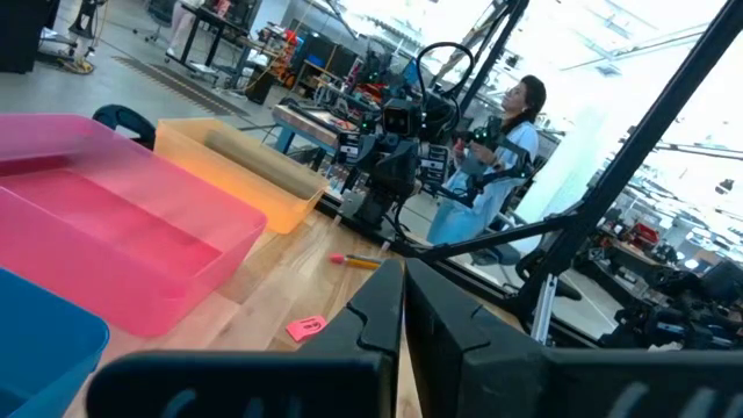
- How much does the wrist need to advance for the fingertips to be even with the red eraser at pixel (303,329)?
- Moving straight along its axis, the tool tip reaches the level of the red eraser at pixel (303,329) after 23 centimetres.
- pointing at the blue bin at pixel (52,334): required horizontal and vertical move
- Pointing the fingers straight at the blue bin at pixel (52,334) calls for a shift of 19 centimetres to the left and 8 centimetres down.
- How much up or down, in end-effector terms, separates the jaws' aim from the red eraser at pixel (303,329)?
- In the tool frame, the up-or-down offset from the tool line to the red eraser at pixel (303,329) is 20 centimetres down.
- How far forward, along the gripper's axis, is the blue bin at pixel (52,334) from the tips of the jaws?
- For the fingertips to be even with the blue bin at pixel (52,334), the arm must advance 8 centimetres.
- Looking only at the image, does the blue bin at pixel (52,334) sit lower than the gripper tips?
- Yes.
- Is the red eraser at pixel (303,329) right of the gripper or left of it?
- In this image, the red eraser at pixel (303,329) sits on the gripper's left.
